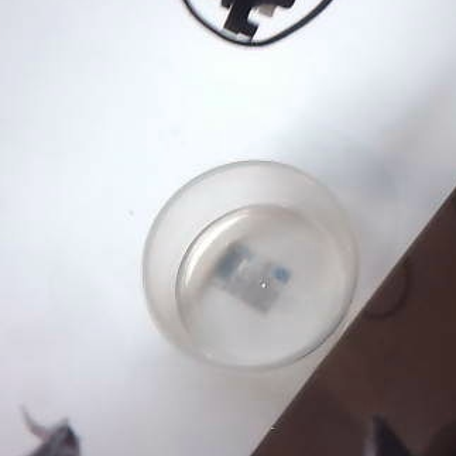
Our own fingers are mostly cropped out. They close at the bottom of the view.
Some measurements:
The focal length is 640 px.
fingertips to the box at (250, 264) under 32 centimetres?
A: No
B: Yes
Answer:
A
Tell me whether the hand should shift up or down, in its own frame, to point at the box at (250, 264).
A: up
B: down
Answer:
B
